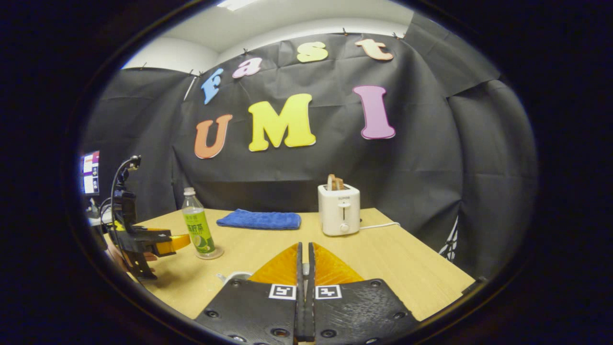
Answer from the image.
Prompt: What's the range from the camera to point 203,128?
[a] 31.9in [b] 54.7in
Response: [a] 31.9in

Prompt: Which is nearer to us in this shot, point 190,180 or point 244,265?
[a] point 190,180 [b] point 244,265
Response: [b] point 244,265

Prompt: Depth check: which is nearer the camera, point 178,203 or point 419,212?
[a] point 419,212 [b] point 178,203
Response: [a] point 419,212

Prompt: What depth does the camera see point 266,207 at?
[a] 29.5in [b] 41.4in
Response: [a] 29.5in

Prompt: Range to point 308,107?
[a] 26.9in [b] 43.2in [c] 69.2in
Response: [a] 26.9in

Prompt: Estimate, in the real 3D scene, the distance from point 203,128 to point 190,180.
[a] 26.8in [b] 16.2in
Response: [b] 16.2in

